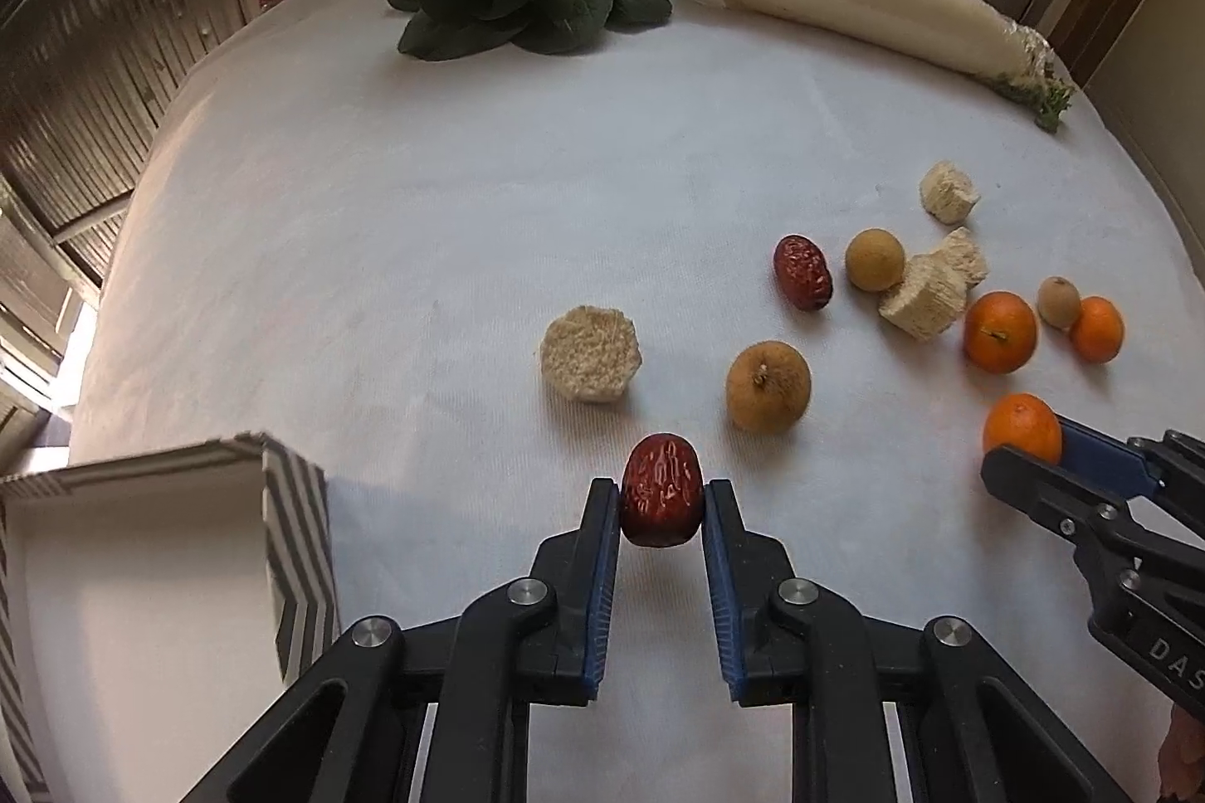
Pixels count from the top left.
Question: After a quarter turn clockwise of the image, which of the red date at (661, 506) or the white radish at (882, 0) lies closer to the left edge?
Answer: The red date

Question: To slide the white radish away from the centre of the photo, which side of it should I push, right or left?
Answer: Left

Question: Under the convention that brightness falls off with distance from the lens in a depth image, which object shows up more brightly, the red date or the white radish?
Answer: The red date

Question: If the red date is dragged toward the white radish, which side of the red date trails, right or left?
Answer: Left

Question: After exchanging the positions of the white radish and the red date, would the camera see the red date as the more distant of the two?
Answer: Yes

